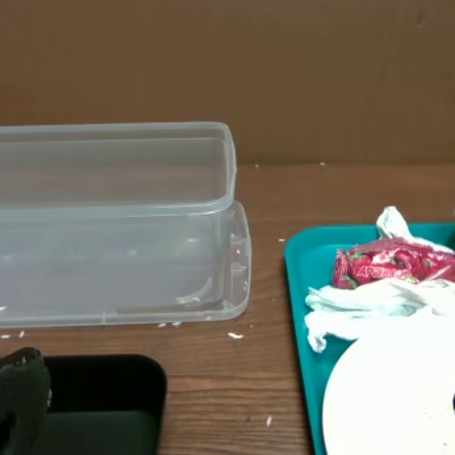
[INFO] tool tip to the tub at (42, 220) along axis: 0.20 meters.
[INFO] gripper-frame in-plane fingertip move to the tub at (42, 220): Left by 0.15 meters, then down by 0.06 meters.
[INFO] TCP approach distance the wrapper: 0.22 meters.
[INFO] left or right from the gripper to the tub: Left.
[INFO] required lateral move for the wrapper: Right.
